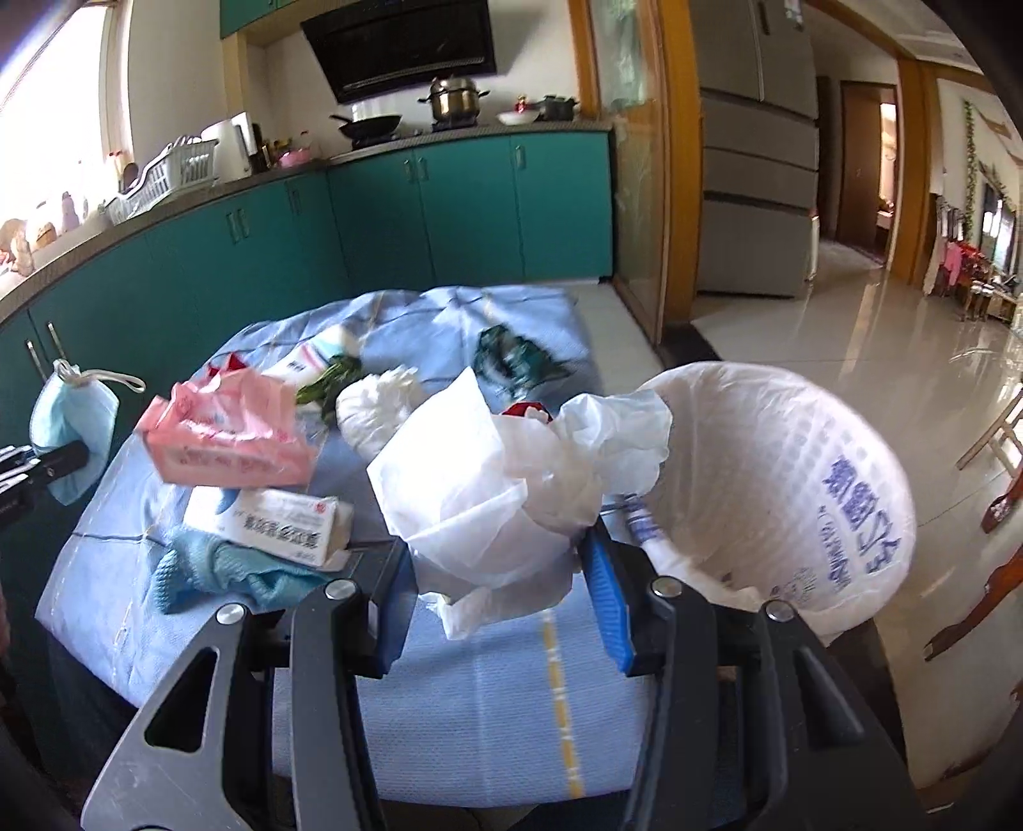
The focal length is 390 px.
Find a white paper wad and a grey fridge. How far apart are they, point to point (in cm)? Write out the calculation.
White paper wad: at (378, 403), depth ≈ 26.2 cm
Grey fridge: at (755, 192), depth ≈ 128.4 cm
Gap in the image plane ≈ 154.6 cm
Depth gap = 128.4 - 26.2 = 102.2 cm
Straight-line distance = sqrt(gap in the image plane^2 + depth gap^2) = sqrt(154.6^2 + 102.2^2) = 185.3 cm
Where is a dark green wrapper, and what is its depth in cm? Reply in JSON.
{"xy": [518, 362], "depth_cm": 28.8}
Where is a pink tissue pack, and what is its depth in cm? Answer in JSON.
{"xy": [231, 435], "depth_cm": 21.2}
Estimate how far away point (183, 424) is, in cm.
21.0
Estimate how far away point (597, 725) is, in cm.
13.0
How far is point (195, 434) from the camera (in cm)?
20.3
